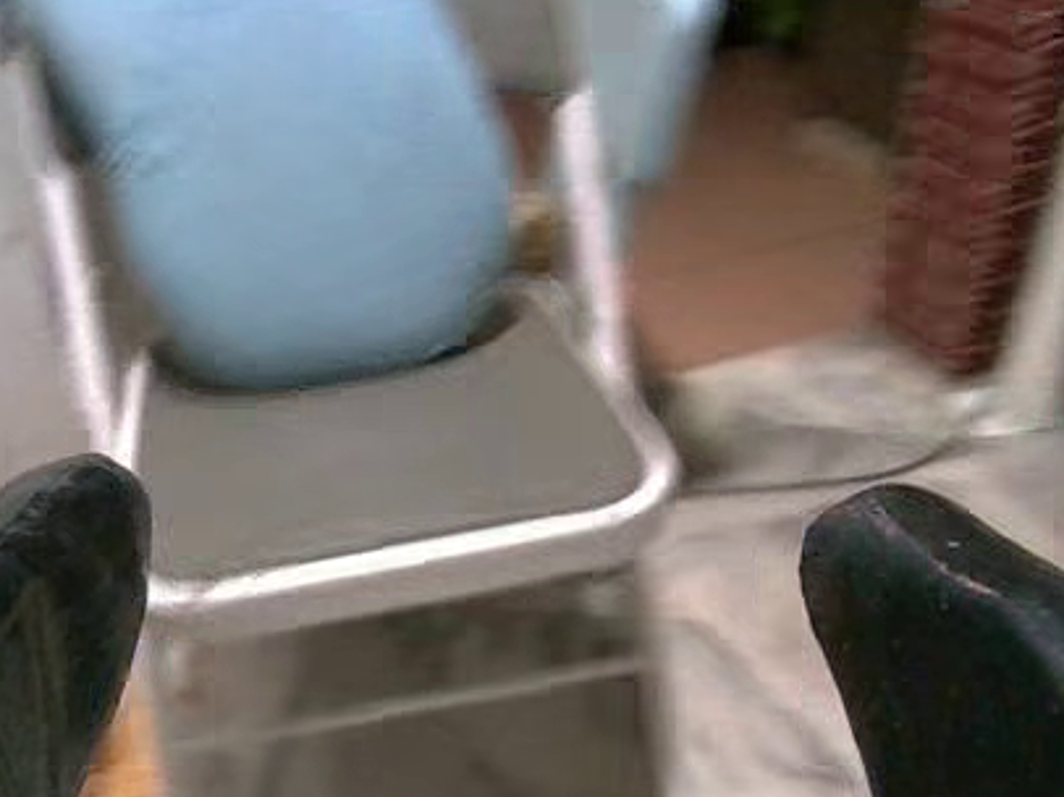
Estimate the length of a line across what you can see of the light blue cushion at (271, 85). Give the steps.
True size ≈ 28.0 cm
Opposite edges: (100, 139), (455, 29)
Apparent size = √((455 - 100)² + (139 - 29)²) = 372 px
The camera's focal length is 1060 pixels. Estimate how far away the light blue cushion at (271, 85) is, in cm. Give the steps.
Distance from the camera = focal length · true size / apparent size = 1060 · 28.0 / 372 = 79.8 cm
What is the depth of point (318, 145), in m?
0.79
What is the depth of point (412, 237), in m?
0.81
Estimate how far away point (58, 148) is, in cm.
82.0
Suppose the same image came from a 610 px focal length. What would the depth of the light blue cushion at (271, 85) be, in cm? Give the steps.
Distance from the camera = focal length · true size / apparent size = 610 · 28.0 / 372 = 45.9 cm
